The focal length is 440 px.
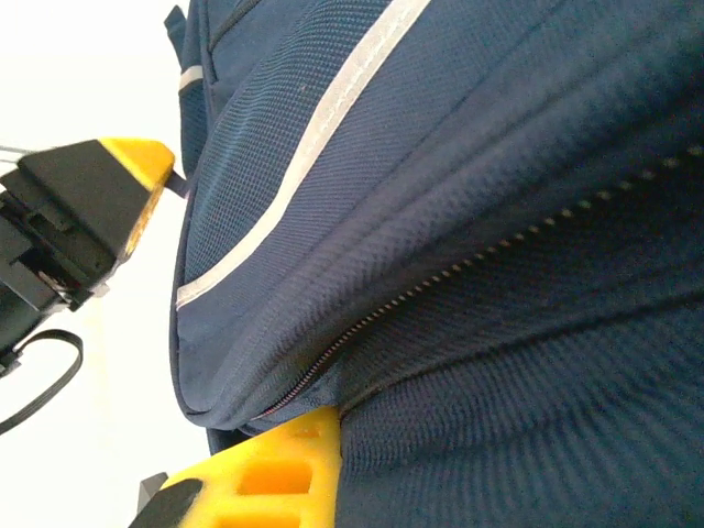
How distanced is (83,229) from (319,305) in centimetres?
17.3

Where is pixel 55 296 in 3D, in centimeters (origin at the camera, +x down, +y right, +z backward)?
(1.2, -12.3, -17.9)

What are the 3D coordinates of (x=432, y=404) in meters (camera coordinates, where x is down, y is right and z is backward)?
(0.021, 0.012, -0.066)

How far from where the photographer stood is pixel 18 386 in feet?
2.063

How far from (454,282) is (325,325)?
2.6 cm

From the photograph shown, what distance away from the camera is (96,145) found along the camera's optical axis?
203 millimetres

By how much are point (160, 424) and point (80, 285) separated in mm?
363

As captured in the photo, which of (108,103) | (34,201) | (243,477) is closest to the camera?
(243,477)

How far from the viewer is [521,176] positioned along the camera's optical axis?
0.052 m

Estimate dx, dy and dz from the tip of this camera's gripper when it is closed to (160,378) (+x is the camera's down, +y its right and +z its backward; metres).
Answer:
(0.093, -0.222, -0.405)

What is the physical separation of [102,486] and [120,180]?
25.94 inches

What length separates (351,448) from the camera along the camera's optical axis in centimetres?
7.0

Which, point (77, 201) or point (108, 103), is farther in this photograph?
point (108, 103)

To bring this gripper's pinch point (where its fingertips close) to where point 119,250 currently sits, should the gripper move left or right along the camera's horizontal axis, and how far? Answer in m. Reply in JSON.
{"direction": "left", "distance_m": 0.111}

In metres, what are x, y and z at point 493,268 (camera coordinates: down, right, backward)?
(0.000, 0.020, -0.063)

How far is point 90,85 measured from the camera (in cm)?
56.8

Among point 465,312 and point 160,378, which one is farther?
point 160,378

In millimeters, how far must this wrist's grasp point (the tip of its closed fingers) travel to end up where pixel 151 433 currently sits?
523

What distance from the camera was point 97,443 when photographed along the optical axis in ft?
2.221

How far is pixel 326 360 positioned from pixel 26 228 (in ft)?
0.570

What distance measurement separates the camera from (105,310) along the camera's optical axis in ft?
2.119

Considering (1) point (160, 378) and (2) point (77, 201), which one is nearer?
(2) point (77, 201)

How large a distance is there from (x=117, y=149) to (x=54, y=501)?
659 millimetres

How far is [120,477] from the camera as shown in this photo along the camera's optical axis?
61.8cm

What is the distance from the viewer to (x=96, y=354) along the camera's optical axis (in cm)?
68.6

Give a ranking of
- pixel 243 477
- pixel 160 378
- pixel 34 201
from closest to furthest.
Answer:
pixel 243 477
pixel 34 201
pixel 160 378

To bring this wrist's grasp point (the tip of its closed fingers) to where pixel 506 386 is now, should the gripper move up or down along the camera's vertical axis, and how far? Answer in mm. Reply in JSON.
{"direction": "up", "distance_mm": 19}
